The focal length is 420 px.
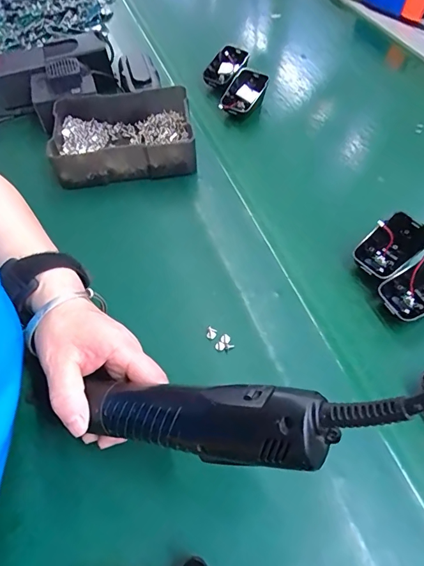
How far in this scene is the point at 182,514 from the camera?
28.9cm

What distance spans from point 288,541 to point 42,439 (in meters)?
0.190

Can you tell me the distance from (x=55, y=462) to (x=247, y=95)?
0.499m

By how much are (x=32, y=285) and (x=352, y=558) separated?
0.290m

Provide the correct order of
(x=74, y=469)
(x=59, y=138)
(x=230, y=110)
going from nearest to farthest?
(x=74, y=469) → (x=59, y=138) → (x=230, y=110)

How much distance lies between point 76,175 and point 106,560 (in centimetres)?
37.2

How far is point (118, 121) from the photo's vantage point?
52.8cm

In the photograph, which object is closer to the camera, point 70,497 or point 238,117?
point 70,497

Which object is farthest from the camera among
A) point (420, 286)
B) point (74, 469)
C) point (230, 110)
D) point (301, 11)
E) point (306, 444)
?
point (301, 11)

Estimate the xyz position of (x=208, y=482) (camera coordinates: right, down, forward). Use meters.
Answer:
(-0.003, 0.143, 0.298)

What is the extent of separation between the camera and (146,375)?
282mm

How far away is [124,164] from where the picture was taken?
1.534ft

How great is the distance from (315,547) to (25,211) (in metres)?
0.361

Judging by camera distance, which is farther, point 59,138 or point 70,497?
point 59,138

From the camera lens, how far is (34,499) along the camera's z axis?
29.2 centimetres

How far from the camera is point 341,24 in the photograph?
2.588 ft

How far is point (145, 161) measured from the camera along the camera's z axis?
0.464 m

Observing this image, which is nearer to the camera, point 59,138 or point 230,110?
point 59,138

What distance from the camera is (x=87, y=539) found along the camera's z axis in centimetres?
28.1

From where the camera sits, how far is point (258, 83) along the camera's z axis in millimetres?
551

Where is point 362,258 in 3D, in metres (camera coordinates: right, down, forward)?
(0.144, -0.024, 0.400)

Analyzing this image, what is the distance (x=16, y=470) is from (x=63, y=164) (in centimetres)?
31.6

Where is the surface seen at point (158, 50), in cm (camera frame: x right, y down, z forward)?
(-11.2, -49.1, 88.0)
